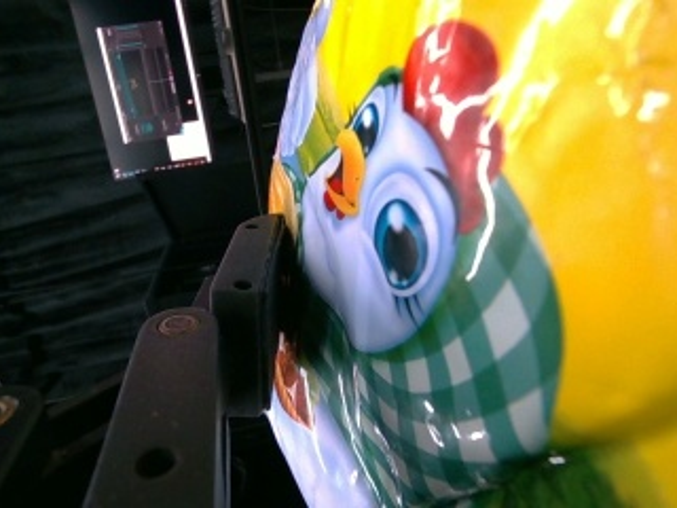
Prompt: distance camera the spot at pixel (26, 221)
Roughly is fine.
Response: From the viewpoint of this photo, the spot at pixel (26, 221) is 2.07 m away.

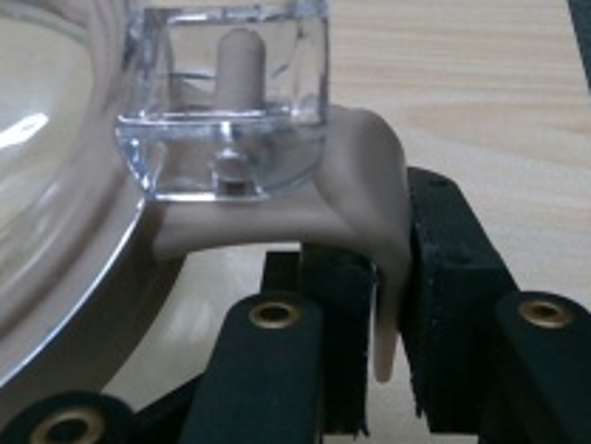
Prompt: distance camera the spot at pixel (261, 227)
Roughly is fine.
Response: From the viewpoint of this photo, the spot at pixel (261, 227) is 0.08 m away.

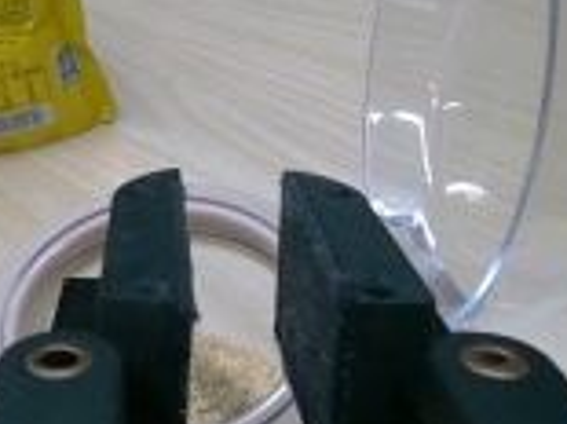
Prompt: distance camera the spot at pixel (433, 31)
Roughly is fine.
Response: From the viewpoint of this photo, the spot at pixel (433, 31) is 0.16 m away.

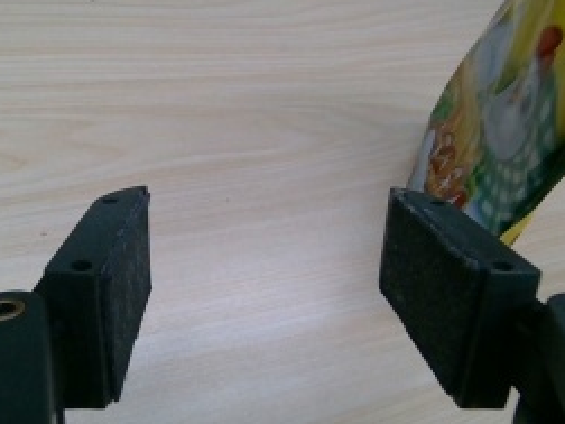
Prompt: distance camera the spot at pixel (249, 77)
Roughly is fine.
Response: From the viewpoint of this photo, the spot at pixel (249, 77) is 0.27 m away.

